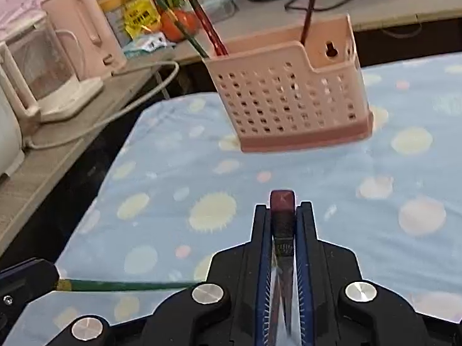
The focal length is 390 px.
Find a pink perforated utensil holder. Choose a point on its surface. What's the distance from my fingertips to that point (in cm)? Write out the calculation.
Where the fingertips would meet: at (288, 229), depth ≈ 12.9 cm
Pink perforated utensil holder: at (287, 95), depth ≈ 47.7 cm
Ahead = object depth − fingertip depth = 47.7 − 12.9 = 34.8 cm
Right of the fingertips ≈ 0.2 cm
Down from the fingertips ≈ -6.9 cm
Straight-line distance = √(ahead² + right² + down²) = √(34.8² + 0.2² + (-6.9)²) = 35.5 cm
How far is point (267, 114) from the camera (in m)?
0.503
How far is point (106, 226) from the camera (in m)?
0.493
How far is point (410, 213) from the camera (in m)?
0.364
